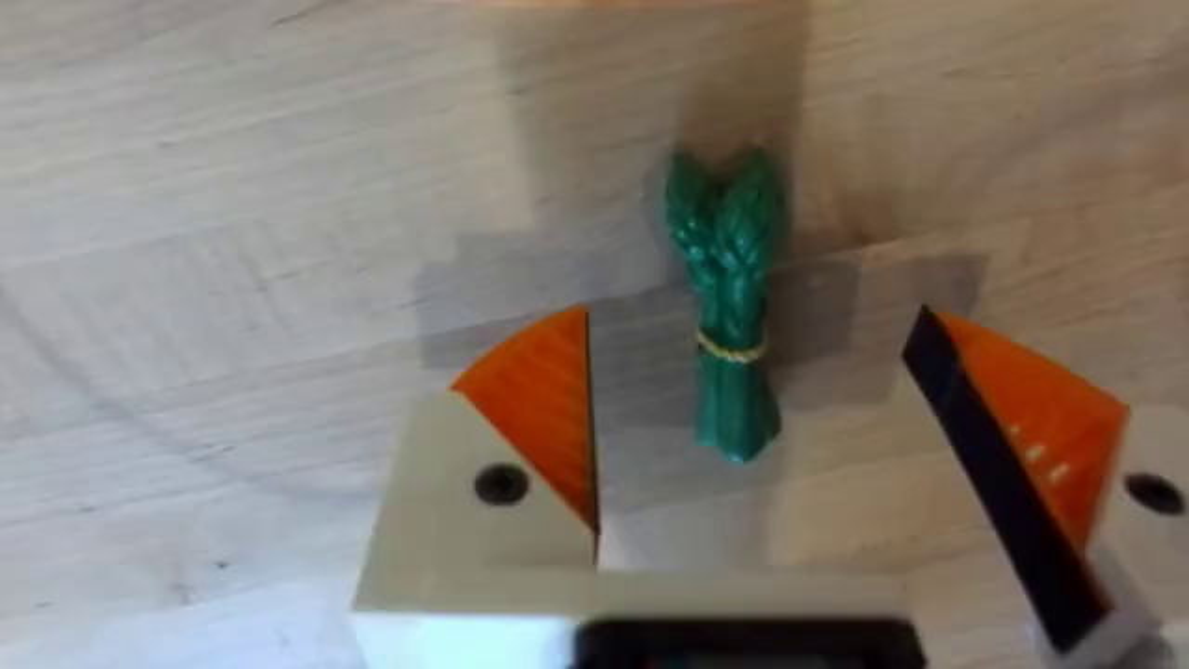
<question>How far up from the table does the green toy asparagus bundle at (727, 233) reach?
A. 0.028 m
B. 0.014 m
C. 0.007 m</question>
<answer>A.</answer>
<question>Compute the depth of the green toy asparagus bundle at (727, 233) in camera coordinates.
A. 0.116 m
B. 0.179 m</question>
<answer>B.</answer>
